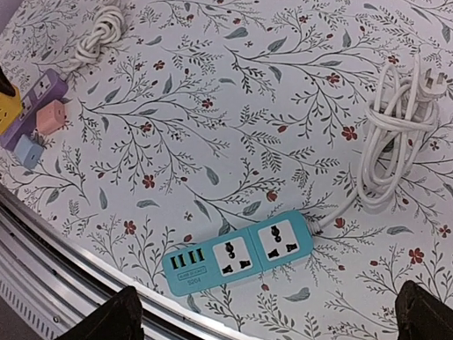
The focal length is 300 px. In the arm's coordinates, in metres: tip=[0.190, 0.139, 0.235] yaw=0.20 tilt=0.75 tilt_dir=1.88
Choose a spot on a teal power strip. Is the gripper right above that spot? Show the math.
Teal power strip: at (244, 253)
Going straight down, the gripper lands at: (291, 263)
Error right in the picture ≈ -0.044 m
Error up in the picture ≈ 0.013 m
Picture right, in the arm's axes = (cos(yaw), sin(yaw)) = (cos(0.20), sin(0.20)) = (0.980, 0.199)
Picture up, in the arm's axes = (-sin(yaw), cos(yaw)) = (-0.199, 0.980)
Move = error right × picture right + error up × picture up = -0.044 × (0.980, 0.199) + 0.013 × (-0.199, 0.980) = (-0.046, 0.004) m
Target = tip + move = (0.190, 0.139) + (-0.046, 0.004) = (0.144, 0.143) m
Length of the move = √((-0.046)² + 0.004²) = 0.046 m
Lined up (within 0.02 m)? 0.046 ≥ 0.02, so no
